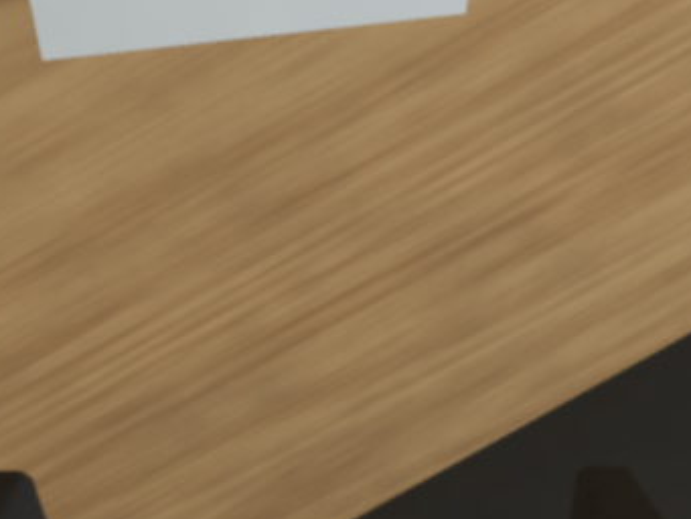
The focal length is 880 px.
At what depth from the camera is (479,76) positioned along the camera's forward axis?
0.302 metres

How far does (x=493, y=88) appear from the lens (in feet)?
1.010

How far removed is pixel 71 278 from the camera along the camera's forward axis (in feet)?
1.017

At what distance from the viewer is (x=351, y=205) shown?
0.327 m

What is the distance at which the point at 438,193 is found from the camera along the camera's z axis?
1.103ft

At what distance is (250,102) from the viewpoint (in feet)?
0.922

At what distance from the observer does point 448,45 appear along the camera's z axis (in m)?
0.289

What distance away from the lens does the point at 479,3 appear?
28.1cm
